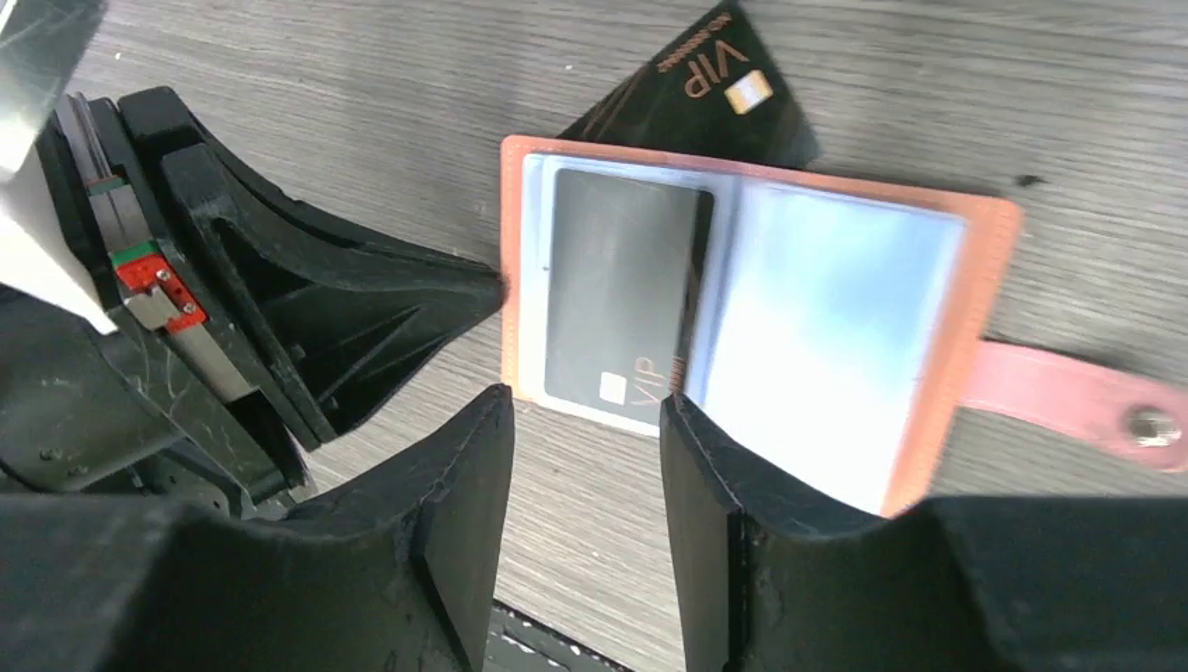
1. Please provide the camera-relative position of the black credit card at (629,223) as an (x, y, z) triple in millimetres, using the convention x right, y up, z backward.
(11, 38, -199)
